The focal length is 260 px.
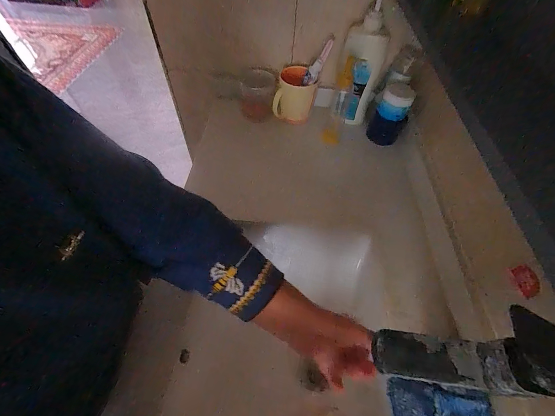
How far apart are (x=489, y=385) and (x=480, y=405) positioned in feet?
0.326

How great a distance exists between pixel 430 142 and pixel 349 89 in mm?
213

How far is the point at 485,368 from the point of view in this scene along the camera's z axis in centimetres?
25.1

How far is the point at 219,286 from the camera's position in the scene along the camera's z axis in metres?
0.298

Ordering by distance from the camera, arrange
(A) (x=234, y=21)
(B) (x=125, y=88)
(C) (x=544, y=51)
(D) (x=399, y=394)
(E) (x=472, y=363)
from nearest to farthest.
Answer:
(E) (x=472, y=363) < (D) (x=399, y=394) < (C) (x=544, y=51) < (A) (x=234, y=21) < (B) (x=125, y=88)

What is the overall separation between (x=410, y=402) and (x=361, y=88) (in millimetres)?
576

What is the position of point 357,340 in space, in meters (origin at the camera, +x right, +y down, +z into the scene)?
(0.093, 0.155, 0.304)

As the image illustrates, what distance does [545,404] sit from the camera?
0.274m

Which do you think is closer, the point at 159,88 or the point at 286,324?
the point at 286,324

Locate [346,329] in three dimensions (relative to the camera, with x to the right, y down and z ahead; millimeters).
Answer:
(81, 143, 306)

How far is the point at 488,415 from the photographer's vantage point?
30.3cm

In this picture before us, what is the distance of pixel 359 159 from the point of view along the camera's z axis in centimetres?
63.9

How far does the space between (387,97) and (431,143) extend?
5.20 inches

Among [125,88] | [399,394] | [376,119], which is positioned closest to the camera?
[399,394]

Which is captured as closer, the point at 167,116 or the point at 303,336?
the point at 303,336

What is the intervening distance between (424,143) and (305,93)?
27.2 centimetres

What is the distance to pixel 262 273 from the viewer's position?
30.7cm

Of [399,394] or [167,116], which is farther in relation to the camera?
[167,116]

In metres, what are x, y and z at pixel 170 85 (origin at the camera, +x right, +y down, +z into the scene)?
(-0.278, -0.320, 0.677)

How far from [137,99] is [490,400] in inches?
37.50

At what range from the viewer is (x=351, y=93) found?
0.611 metres

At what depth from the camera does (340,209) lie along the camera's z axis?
730mm

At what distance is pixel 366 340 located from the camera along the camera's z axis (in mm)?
302
